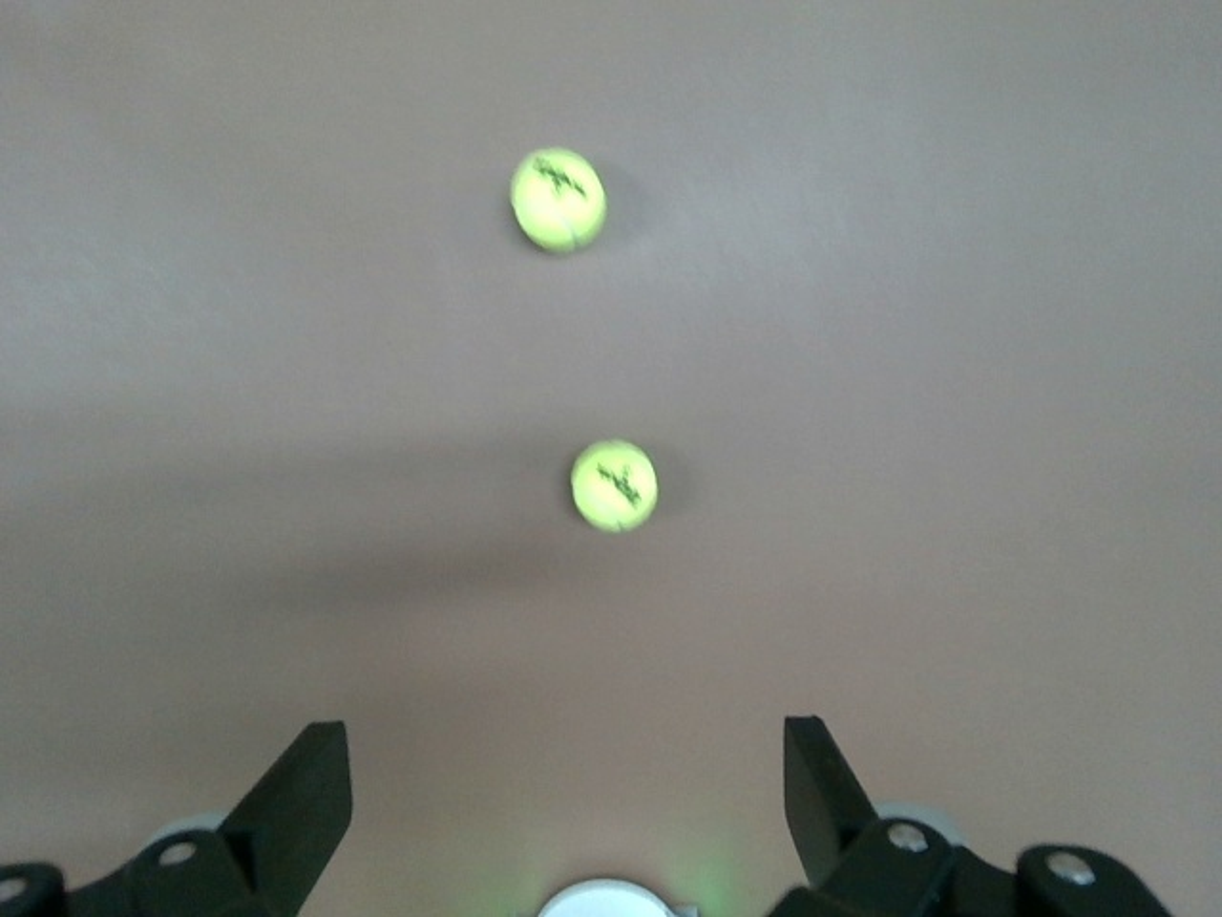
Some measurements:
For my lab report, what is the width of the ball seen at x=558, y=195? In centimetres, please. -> 6.7 centimetres
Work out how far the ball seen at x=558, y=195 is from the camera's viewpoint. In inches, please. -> 21.1 inches
